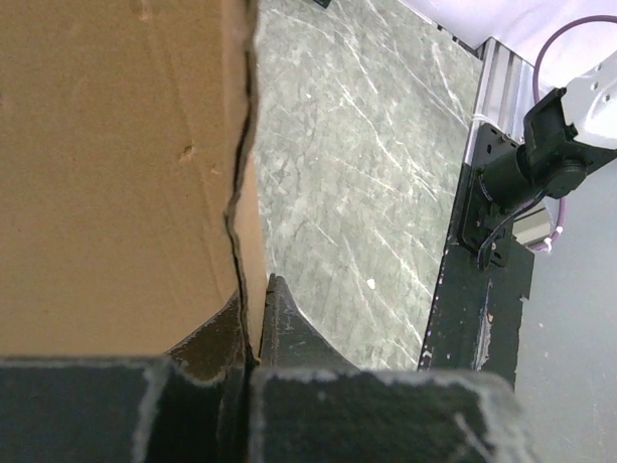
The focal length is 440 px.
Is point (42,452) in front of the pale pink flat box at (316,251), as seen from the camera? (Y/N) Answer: no pale pink flat box in view
